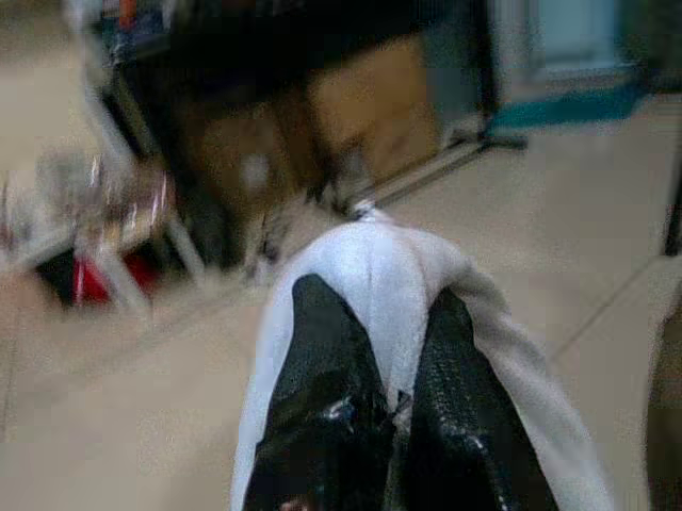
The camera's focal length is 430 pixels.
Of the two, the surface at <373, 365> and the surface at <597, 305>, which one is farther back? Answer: surface at <597, 305>
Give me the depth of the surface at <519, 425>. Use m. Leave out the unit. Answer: 0.059
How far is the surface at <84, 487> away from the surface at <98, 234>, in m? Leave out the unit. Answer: 0.592
